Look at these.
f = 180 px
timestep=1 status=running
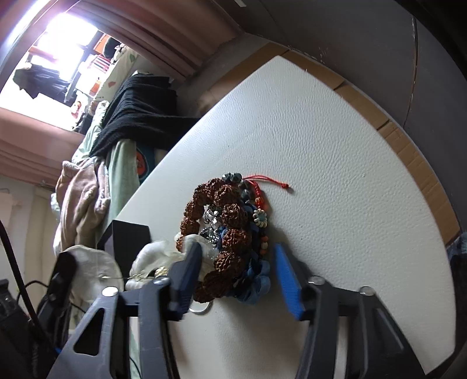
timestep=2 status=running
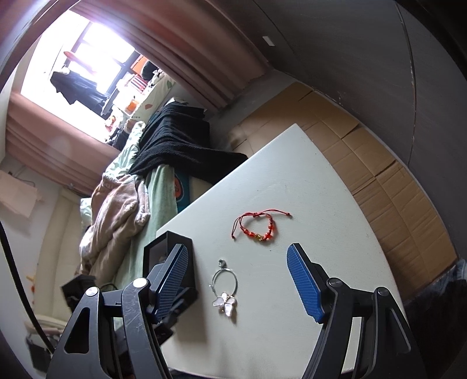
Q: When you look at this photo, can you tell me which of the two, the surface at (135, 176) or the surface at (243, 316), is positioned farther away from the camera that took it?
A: surface at (135, 176)
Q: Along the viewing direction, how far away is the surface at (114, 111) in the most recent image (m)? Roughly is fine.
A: 1.88
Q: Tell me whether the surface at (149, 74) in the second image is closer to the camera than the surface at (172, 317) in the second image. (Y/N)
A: N.
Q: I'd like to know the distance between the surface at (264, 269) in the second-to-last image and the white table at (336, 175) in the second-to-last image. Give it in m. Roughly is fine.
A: 0.08
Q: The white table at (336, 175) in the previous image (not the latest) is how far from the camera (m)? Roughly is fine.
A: 0.11
